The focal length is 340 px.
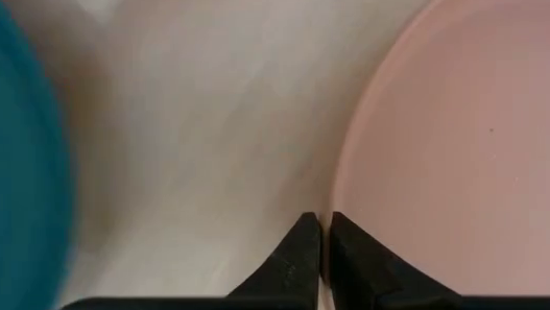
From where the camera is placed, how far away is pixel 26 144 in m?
0.114

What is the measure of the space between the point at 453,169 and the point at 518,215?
0.144 feet

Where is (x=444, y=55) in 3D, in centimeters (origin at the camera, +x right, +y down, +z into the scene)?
(6.7, -3.9, 13.0)

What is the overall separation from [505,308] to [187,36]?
0.125 meters

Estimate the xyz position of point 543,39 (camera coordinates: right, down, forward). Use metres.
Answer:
(0.113, -0.049, 0.137)

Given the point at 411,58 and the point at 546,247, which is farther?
the point at 546,247

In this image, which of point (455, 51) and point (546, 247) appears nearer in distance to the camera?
point (455, 51)

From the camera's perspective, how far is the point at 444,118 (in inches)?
5.31

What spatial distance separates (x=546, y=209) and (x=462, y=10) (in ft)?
0.333

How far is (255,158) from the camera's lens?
136mm

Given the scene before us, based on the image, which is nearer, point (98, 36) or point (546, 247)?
point (98, 36)

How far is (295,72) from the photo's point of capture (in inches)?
5.28

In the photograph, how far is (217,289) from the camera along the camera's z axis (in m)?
0.141

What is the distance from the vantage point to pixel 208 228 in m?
0.137

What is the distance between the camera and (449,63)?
0.131m

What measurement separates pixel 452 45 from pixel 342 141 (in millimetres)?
57

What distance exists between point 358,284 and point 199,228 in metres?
0.085

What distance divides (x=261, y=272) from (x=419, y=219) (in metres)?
0.095

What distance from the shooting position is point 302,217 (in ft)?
0.327

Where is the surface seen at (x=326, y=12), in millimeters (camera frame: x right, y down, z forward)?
(20, -56, 133)

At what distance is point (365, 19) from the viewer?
135mm
